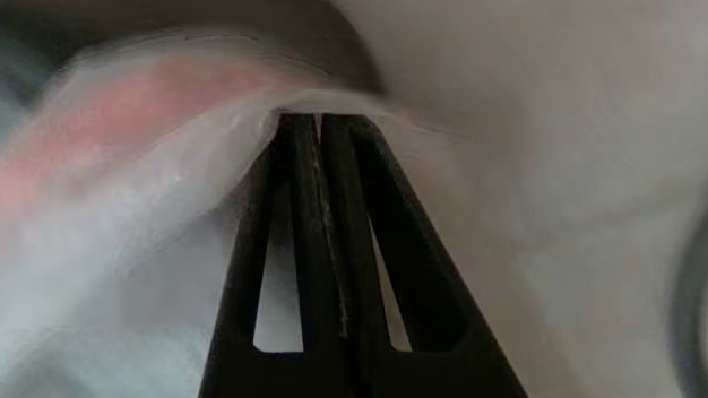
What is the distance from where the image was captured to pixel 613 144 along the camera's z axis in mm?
361

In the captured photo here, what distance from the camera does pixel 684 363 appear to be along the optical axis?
394 mm

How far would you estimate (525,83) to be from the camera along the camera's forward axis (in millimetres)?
363

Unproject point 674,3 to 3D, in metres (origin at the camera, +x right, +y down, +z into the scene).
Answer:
(0.137, -0.085, 0.327)

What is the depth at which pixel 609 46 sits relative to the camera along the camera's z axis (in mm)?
344

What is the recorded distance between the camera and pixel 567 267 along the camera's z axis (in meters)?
0.39

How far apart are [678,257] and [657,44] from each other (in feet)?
0.35

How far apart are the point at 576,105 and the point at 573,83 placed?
11mm

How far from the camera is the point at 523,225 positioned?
39.1 cm

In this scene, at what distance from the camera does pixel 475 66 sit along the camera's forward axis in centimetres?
36.7

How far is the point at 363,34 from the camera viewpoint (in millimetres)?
375

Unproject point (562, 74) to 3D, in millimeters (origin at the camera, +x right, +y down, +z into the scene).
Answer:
(97, -60, 356)

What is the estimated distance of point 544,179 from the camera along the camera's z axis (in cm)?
37.9

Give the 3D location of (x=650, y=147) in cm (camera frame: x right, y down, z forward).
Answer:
(13.7, -2.5, 35.7)
